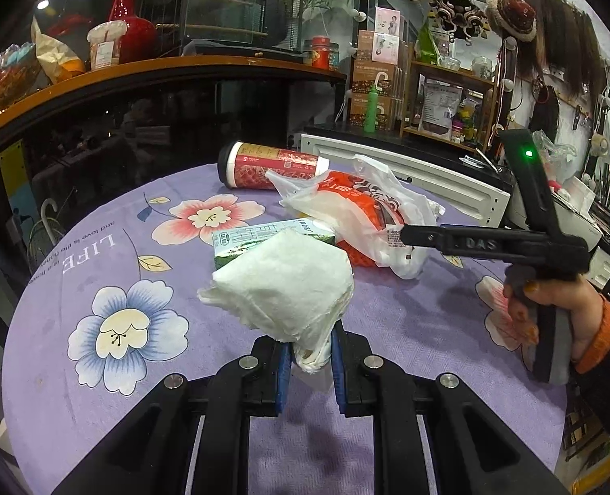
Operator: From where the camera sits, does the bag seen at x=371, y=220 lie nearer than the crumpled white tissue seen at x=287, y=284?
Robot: No
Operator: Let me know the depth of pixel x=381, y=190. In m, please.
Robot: Around 0.267 meters.
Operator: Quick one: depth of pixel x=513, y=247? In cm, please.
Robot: Looks like 12.1 centimeters.
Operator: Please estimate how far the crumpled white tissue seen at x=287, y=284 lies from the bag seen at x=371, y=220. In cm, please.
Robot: approx 16.8 centimeters
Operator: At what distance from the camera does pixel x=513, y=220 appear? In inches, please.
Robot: Depth: 23.5 inches.
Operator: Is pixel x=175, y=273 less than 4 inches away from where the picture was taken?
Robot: No
